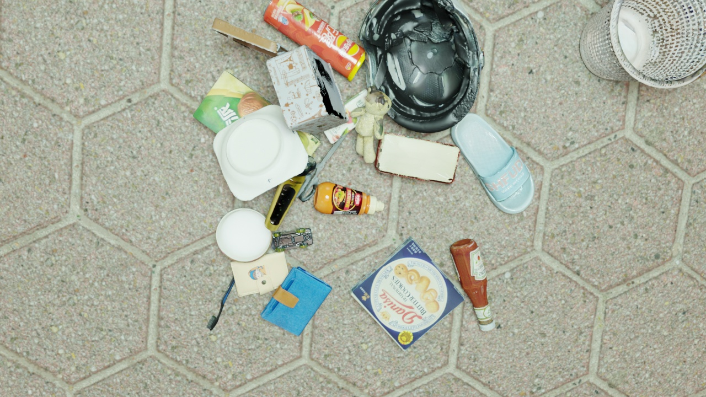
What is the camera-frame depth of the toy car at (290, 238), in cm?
107.6
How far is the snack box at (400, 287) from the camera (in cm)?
110.5
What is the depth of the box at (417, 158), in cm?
105.5
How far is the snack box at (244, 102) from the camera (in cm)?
103.1
